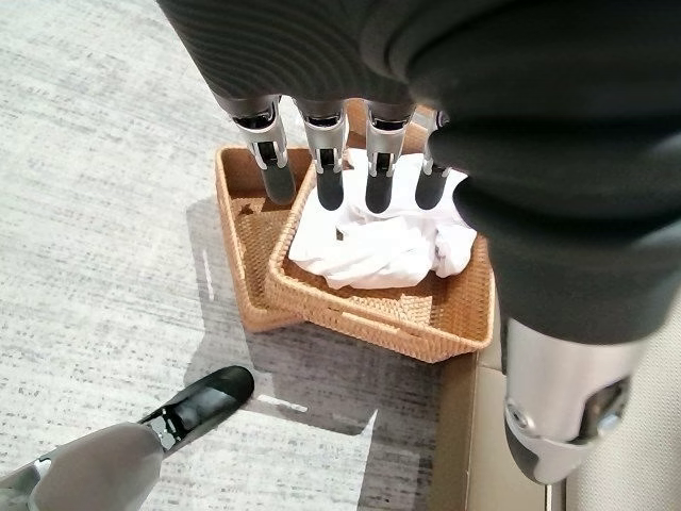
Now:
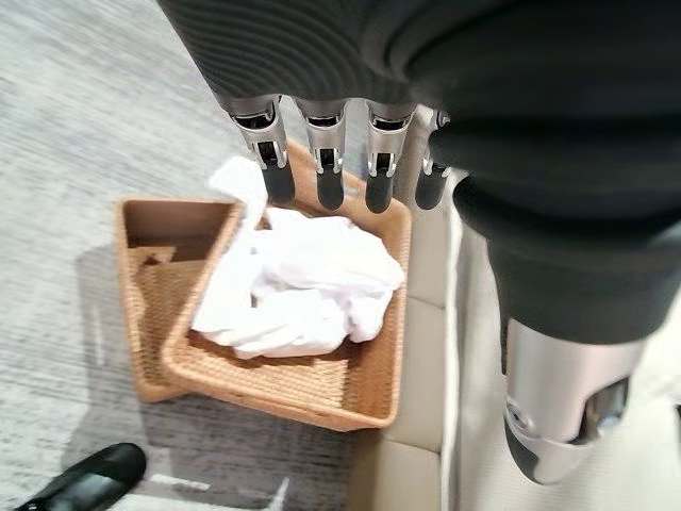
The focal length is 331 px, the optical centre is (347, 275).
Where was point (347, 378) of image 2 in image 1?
[433, 313]
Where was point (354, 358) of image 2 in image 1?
[440, 295]
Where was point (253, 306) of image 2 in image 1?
[340, 239]
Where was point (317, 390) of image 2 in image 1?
[406, 319]
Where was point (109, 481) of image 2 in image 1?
[224, 396]
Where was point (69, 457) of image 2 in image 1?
[190, 375]
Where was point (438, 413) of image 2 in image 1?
hidden
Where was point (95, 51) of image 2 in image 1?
hidden
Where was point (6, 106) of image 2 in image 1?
[119, 81]
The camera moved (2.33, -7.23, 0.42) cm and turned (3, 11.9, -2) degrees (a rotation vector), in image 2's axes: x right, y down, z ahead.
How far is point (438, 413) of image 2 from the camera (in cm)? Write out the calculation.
Match in image 1: hidden, so can't triangulate
Depth by eye: about 45.4 cm
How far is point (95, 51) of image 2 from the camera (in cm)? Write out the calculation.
Match in image 1: hidden, so can't triangulate
Depth by eye: about 66.3 cm
